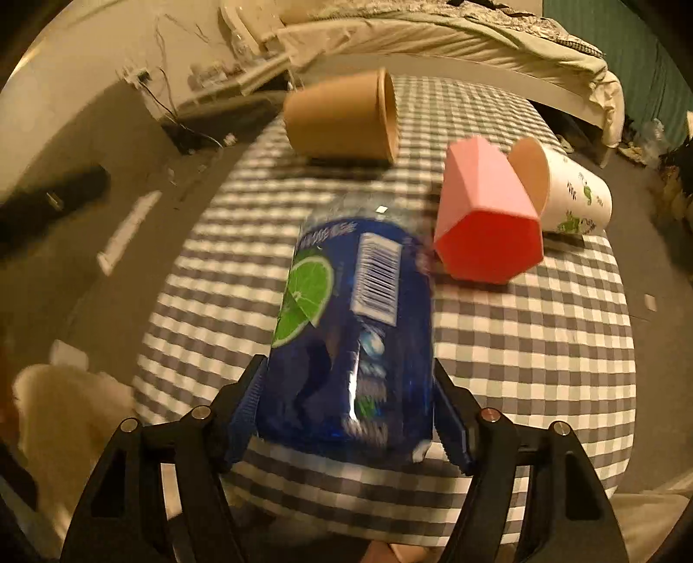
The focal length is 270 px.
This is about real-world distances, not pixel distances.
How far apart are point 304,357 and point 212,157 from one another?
85.7 centimetres

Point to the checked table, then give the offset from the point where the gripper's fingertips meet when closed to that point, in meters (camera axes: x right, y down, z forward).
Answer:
(520, 346), offset (0.103, -0.003, 0.003)

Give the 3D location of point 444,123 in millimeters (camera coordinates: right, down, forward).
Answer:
(116, -197, 254)

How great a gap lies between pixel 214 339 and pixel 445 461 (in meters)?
0.16

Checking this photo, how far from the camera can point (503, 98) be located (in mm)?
288

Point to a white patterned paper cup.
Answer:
(571, 195)

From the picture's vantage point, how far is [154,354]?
0.17 m

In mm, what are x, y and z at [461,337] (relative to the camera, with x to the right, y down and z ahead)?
(66, 27, 142)

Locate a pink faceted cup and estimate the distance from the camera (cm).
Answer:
(485, 217), 11.3 cm

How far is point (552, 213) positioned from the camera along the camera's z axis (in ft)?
0.42

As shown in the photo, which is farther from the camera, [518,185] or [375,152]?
[375,152]

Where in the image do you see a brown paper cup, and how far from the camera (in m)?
(342, 121), 0.178 m

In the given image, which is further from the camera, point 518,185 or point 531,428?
point 518,185

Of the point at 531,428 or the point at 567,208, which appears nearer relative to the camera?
the point at 531,428

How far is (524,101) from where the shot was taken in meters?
0.28

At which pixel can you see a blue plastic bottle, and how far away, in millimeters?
[351, 328], 87 millimeters

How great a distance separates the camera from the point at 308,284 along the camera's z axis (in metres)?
0.10

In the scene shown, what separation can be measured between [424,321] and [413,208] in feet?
0.41

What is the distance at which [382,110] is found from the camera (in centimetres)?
16.2

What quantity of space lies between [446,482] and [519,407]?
0.188ft

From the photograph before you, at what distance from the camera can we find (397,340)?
0.09 meters

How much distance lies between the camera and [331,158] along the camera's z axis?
0.735ft
